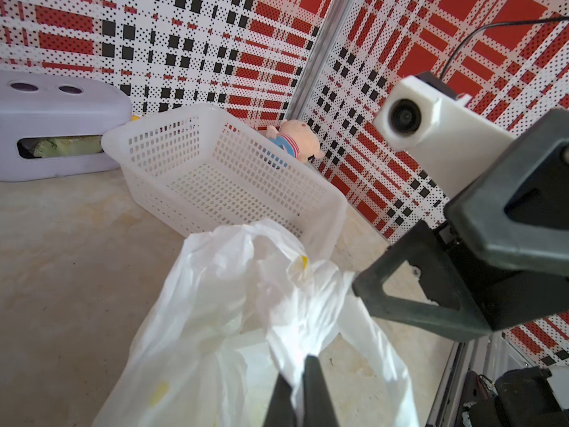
**Question:** What's nearer the camera in this picture, the spot at pixel (x=215, y=194) or the spot at pixel (x=537, y=151)?
(A) the spot at pixel (x=215, y=194)
(B) the spot at pixel (x=537, y=151)
**Answer:** B

**Question:** Where along the depth axis is the spot at pixel (x=225, y=28), counting from the camera?
(A) 579 millimetres
(B) 266 millimetres
**Answer:** A

**Question:** What depth does the camera see the spot at pixel (x=544, y=261) at?
(A) 78 millimetres
(B) 134 millimetres
(C) 45 millimetres
(D) 232 millimetres
**Answer:** A

**Question:** From where the camera sits, does the spot at pixel (x=19, y=152) lie nearer than the spot at pixel (x=49, y=353)?
(A) No
(B) Yes
**Answer:** A

**Question:** How far apart are the spot at pixel (x=537, y=151) and the spot at pixel (x=49, y=353) in real space, point to point?
(A) 113 millimetres
(B) 806 millimetres
(C) 419 millimetres
(D) 217 millimetres
**Answer:** C

**Question:** the depth at the spot at pixel (x=430, y=377)?
(A) 153 millimetres
(B) 221 millimetres
(C) 318 millimetres
(D) 459 millimetres
**Answer:** D

**Question:** Determine the distance from the spot at pixel (x=430, y=377) to the spot at pixel (x=19, y=152).
(A) 357 millimetres
(B) 705 millimetres
**Answer:** B

**Question:** Can you measure the spot at pixel (x=225, y=28) to the spot at pixel (x=544, y=261)?
(A) 100 millimetres
(B) 187 millimetres
(C) 351 millimetres
(D) 660 millimetres
**Answer:** D

